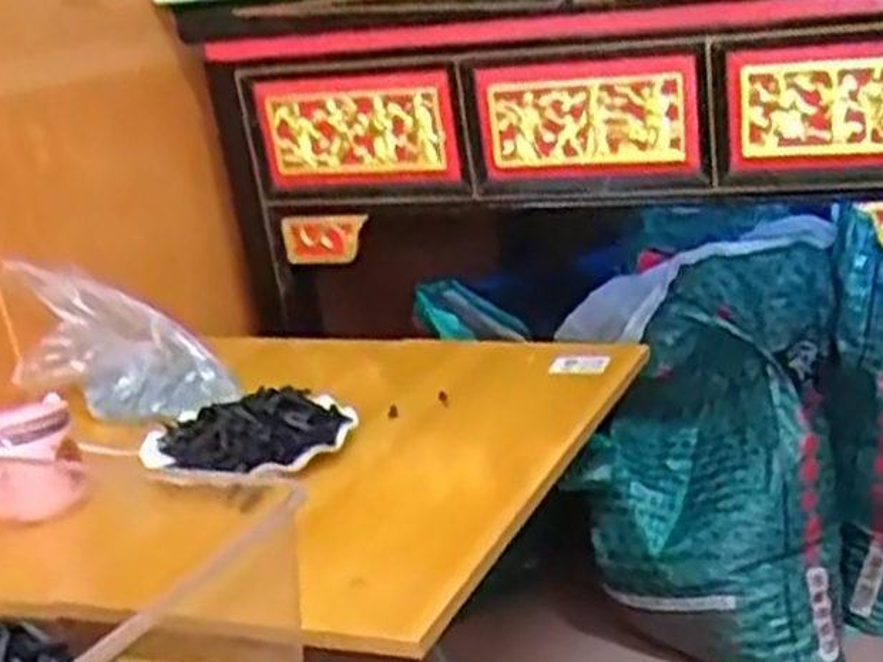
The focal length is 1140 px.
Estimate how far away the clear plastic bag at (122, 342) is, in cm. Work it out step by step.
Edges: (6, 276), (237, 382)
Physical span: about 25.6 cm
Apparent span = sqrt((237 - 6)^2 + (382 - 276)^2) = 254 px
Depth = focal length * physical span / apparent span = 1140 * 25.6 / 254 = 114.9 cm
